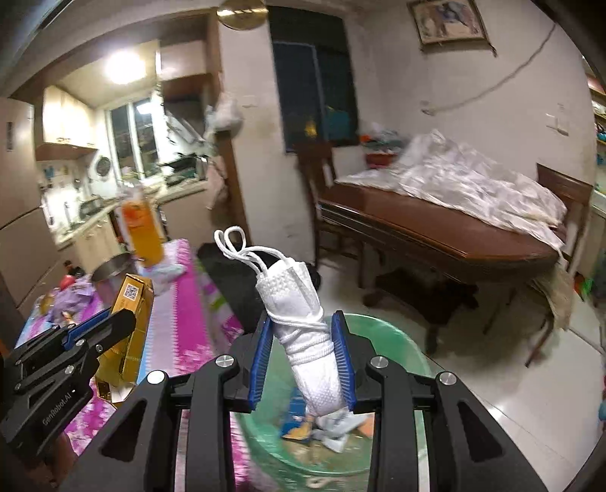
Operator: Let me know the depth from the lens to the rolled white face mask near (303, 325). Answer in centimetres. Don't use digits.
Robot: Eleven centimetres.
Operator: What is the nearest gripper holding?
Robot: It is holding a folded white face mask wrapped in its ear loops.
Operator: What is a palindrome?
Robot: A palindrome is a word or phrase that reads the same forwards and backwards.
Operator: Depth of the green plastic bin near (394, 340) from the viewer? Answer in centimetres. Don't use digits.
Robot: Thirty-one centimetres.
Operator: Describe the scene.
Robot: This is a home interior with a kitchen on the left and a dark wooden table on the right, partly covered by a crumpled pale sheet. In the foreground, black gripper arms with blue pads are working beside a table with a colourful cloth. A framed picture hangs on the wall at the upper right.
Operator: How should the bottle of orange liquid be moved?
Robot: Keep it upright and grip it firmly.
